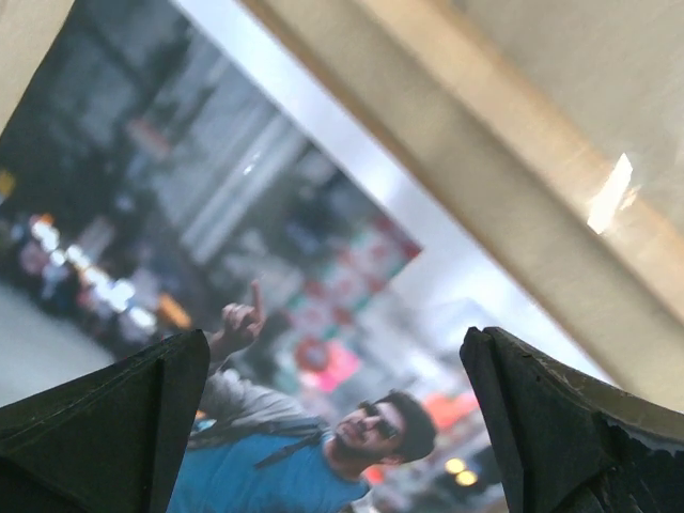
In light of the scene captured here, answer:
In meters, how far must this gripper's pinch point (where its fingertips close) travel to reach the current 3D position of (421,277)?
0.056

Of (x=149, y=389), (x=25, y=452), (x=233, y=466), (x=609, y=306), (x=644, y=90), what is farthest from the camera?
(x=233, y=466)

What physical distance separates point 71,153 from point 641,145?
0.758 ft

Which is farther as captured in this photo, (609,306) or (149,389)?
(609,306)

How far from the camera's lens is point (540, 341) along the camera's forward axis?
18.6 centimetres

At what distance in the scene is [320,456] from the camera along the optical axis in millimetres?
234

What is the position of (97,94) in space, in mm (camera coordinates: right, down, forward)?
(-100, -67, 193)

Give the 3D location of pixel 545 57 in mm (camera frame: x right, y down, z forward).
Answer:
(71, -70, 157)

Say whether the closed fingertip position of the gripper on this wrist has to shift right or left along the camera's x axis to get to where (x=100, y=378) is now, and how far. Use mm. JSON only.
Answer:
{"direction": "left", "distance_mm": 52}

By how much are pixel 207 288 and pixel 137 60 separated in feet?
0.322

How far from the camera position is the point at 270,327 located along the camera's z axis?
0.214 meters

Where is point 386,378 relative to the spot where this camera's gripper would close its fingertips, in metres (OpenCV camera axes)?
(0.021, 0.030, 0.061)

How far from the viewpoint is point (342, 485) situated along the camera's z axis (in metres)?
0.237

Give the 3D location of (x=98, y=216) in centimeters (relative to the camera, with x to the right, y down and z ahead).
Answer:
(-11.0, -1.8, 21.3)

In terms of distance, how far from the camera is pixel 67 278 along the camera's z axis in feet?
0.751

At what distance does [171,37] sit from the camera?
0.179 m

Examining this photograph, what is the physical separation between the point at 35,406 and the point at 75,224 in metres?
0.153

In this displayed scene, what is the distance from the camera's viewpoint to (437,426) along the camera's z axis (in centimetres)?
21.1

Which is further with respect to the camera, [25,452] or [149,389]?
[149,389]

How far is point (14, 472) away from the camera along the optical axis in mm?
70

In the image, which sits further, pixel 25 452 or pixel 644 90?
pixel 644 90

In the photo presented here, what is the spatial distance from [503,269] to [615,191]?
0.163ft

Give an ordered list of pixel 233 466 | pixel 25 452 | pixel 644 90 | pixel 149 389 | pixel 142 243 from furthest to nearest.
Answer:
pixel 233 466
pixel 142 243
pixel 644 90
pixel 149 389
pixel 25 452

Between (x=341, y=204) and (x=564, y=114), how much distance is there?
89 millimetres

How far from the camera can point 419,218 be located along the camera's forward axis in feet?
0.595

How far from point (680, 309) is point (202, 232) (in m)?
0.200

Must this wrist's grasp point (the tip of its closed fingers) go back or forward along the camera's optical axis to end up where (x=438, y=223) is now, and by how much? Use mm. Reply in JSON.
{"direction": "forward", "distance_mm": 32}
